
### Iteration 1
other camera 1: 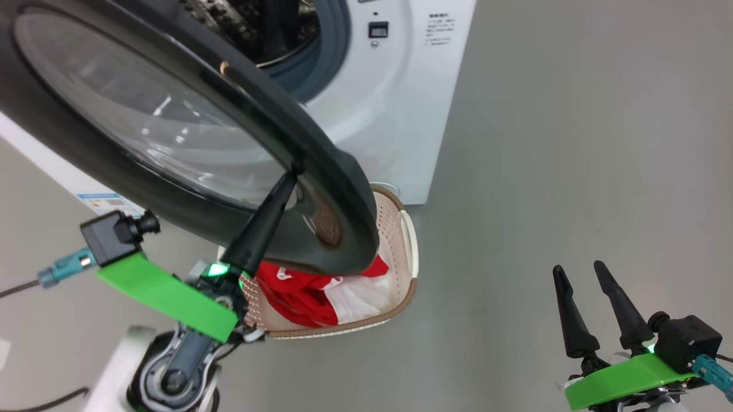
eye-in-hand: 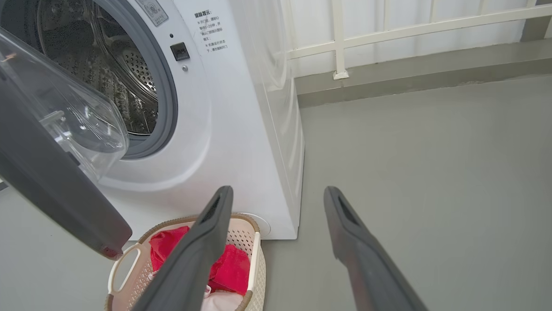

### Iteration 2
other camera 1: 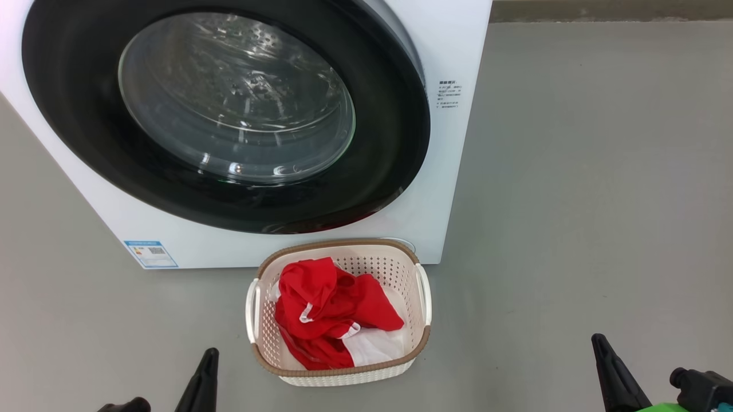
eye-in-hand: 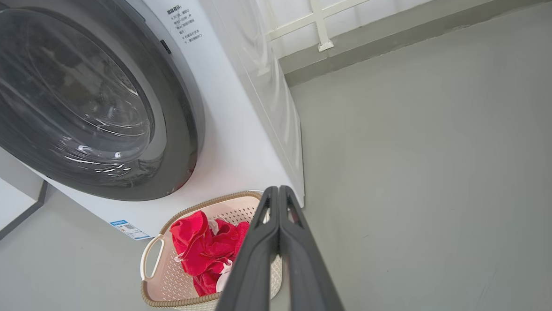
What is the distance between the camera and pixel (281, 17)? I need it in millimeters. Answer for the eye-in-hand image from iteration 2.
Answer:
1121
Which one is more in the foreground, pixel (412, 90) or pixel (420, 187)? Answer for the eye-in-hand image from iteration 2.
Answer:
pixel (420, 187)
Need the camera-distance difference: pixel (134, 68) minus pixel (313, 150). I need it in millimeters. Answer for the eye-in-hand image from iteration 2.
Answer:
-440
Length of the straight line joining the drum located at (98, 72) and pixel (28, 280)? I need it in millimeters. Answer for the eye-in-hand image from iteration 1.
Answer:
706
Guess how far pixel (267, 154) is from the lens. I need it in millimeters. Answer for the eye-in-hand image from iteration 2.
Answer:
475
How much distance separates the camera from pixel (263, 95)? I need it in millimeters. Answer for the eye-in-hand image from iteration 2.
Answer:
480
